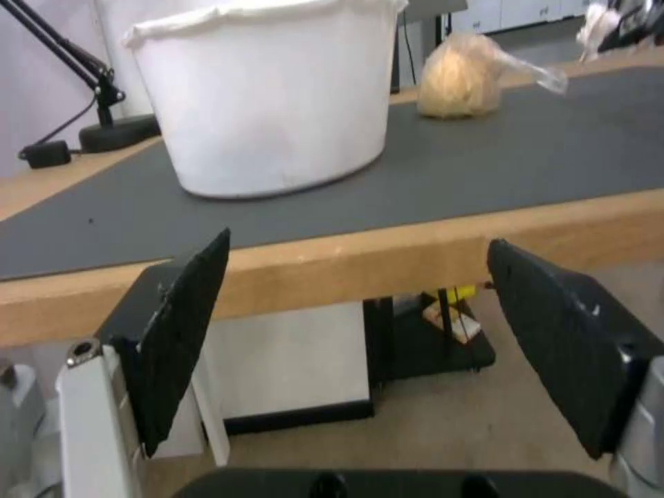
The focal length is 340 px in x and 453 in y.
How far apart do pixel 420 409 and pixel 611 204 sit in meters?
1.013

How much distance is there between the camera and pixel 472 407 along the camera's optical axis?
1.068 m

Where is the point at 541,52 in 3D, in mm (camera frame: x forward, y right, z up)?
(3010, 1904, 1336)

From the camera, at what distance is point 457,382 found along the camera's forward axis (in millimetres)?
1148

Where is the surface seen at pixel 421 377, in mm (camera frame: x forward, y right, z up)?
(1180, 320, -332)

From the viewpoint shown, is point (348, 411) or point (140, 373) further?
point (348, 411)

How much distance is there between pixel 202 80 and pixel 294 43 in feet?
0.191

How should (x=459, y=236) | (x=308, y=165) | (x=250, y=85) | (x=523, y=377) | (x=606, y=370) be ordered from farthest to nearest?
(x=523, y=377) → (x=308, y=165) → (x=250, y=85) → (x=459, y=236) → (x=606, y=370)

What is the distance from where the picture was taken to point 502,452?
3.120 feet

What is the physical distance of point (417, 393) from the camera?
113.6 centimetres

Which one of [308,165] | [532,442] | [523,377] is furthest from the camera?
[523,377]

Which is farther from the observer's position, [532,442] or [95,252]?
[532,442]

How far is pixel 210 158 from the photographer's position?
0.227 meters

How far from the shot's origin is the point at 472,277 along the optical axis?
0.172 metres

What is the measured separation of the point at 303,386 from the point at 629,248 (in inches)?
39.17

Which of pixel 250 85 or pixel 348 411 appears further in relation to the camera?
pixel 348 411

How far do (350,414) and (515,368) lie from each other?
1.950 feet

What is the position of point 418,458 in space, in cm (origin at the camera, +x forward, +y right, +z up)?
(96.8, 25.5, -45.0)

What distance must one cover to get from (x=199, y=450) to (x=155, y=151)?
0.904 m

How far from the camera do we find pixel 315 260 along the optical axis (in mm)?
168

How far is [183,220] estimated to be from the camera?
0.225 metres

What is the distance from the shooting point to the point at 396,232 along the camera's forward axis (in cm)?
17.7

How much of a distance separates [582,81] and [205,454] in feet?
3.954
